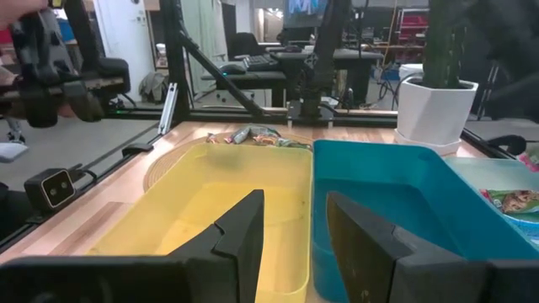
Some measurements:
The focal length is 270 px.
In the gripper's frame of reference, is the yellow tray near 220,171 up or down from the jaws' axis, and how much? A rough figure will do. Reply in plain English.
The gripper should go 12 cm down.
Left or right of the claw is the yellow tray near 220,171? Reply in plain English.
The answer is left.
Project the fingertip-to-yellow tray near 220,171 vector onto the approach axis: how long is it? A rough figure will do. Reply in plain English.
Roughly 29 cm.
